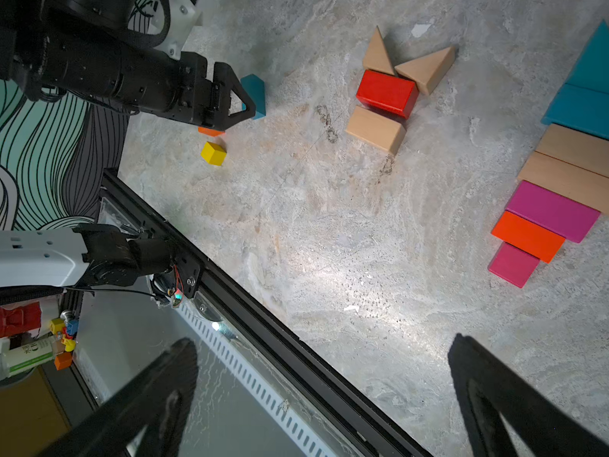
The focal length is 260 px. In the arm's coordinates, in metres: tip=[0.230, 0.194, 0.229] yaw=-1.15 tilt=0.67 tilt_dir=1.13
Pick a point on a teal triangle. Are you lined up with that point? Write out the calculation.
Teal triangle: at (599, 64)
Spot straight below the gripper: (411, 278)
Offset right in the image ≈ 0.149 m
Offset up in the image ≈ 0.176 m
Image right, in the arm's axes = (cos(yaw), sin(yaw)) = (cos(-1.15), sin(-1.15)) = (0.408, -0.913)
Image up, in the arm's axes = (-sin(yaw), cos(yaw)) = (0.913, 0.408)
Move = offset right * image right + offset up * image up = 0.149 * (0.408, -0.913) + 0.176 * (0.913, 0.408) = (0.221, -0.064) m
New position = tip + move = (0.230, 0.194) + (0.221, -0.064) = (0.451, 0.130) m
Distance to move = sqrt(0.221^2 + (-0.064)^2) = 0.230 m
Lined up (within 0.02 m)? 0.230 >= 0.02, so no
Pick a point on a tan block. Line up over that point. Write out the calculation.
Tan block: at (376, 130)
Spot straight below the gripper: (411, 278)
Offset right in the image ≈ -0.032 m
Offset up in the image ≈ 0.154 m
Image right, in the arm's axes = (cos(yaw), sin(yaw)) = (cos(-1.15), sin(-1.15)) = (0.408, -0.913)
Image up, in the arm's axes = (-sin(yaw), cos(yaw)) = (0.913, 0.408)
Move = offset right * image right + offset up * image up = -0.032 * (0.408, -0.913) + 0.154 * (0.913, 0.408) = (0.128, 0.092) m
New position = tip + move = (0.230, 0.194) + (0.128, 0.092) = (0.358, 0.286) m
Distance to move = sqrt(0.128^2 + 0.092^2) = 0.158 m
Lined up to begin with (within 0.02 m)? 0.158 >= 0.02, so no
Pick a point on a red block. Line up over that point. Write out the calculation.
Red block: at (386, 92)
Spot straight below the gripper: (411, 278)
Offset right in the image ≈ -0.021 m
Offset up in the image ≈ 0.191 m
Image right, in the arm's axes = (cos(yaw), sin(yaw)) = (cos(-1.15), sin(-1.15)) = (0.408, -0.913)
Image up, in the arm's axes = (-sin(yaw), cos(yaw)) = (0.913, 0.408)
Move = offset right * image right + offset up * image up = -0.021 * (0.408, -0.913) + 0.191 * (0.913, 0.408) = (0.166, 0.097) m
New position = tip + move = (0.230, 0.194) + (0.166, 0.097) = (0.396, 0.291) m
Distance to move = sqrt(0.166^2 + 0.097^2) = 0.192 m
Lined up to begin with (within 0.02 m)? 0.192 >= 0.02, so no
